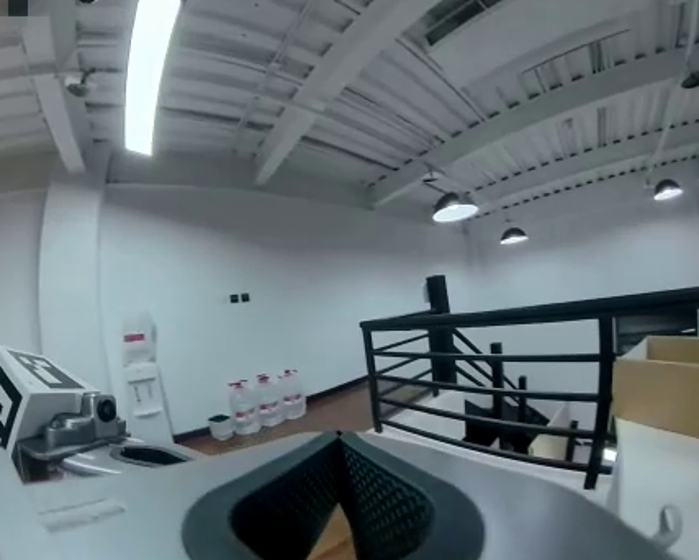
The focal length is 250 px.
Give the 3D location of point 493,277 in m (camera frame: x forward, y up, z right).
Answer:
(5.574, 0.119, 3.508)

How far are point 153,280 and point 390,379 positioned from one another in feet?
7.545

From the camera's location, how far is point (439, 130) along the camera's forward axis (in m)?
2.668

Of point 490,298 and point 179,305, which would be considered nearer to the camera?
point 179,305

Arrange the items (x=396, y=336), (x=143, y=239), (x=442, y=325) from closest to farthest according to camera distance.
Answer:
(x=442, y=325)
(x=143, y=239)
(x=396, y=336)

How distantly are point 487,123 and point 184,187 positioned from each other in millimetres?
3358

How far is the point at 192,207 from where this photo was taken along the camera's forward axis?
2.317 metres

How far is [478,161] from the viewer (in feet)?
11.093

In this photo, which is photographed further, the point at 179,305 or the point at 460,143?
the point at 460,143

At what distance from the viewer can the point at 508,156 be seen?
3.250 metres

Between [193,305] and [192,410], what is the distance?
3.456 feet

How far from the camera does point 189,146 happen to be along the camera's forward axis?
2.196 metres

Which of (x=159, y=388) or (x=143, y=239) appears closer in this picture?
(x=159, y=388)

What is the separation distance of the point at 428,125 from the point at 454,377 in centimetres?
280.7

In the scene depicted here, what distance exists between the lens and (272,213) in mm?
2891

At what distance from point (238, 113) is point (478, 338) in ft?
19.220

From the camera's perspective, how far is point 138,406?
1.507m

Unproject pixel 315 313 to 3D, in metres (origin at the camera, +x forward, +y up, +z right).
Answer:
(3.063, -0.419, -0.434)

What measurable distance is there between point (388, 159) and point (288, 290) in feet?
7.207

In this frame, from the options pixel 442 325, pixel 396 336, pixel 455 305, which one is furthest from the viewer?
pixel 455 305

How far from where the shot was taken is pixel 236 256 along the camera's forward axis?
2563 millimetres

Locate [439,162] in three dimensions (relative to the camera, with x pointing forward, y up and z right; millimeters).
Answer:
(2930, 1493, 1127)

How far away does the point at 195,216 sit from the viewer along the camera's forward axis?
2.332m
